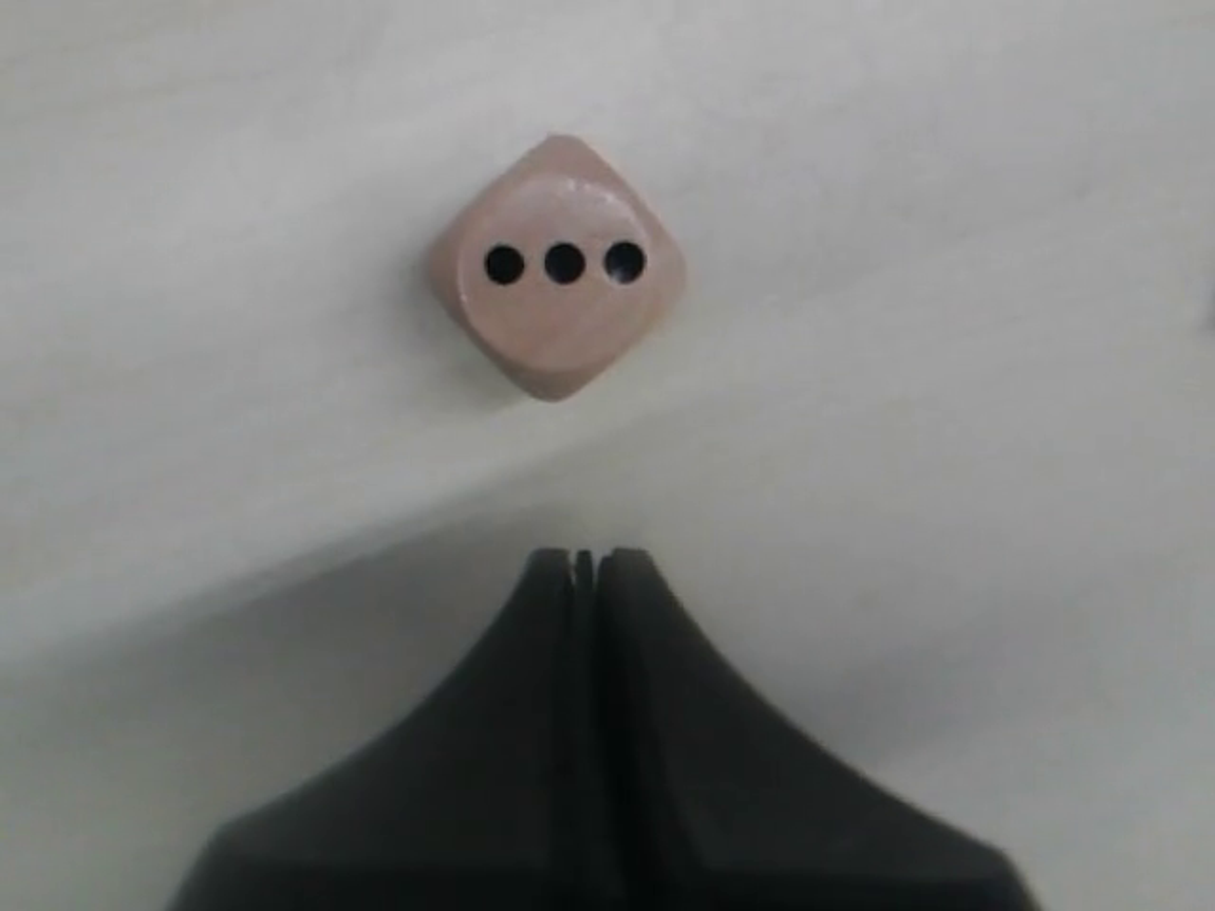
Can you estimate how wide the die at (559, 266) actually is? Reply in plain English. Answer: The breadth of the die at (559, 266) is about 3.0 cm.
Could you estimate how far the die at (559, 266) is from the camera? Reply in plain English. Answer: From where the picture was taken, the die at (559, 266) is about 12.9 cm away.
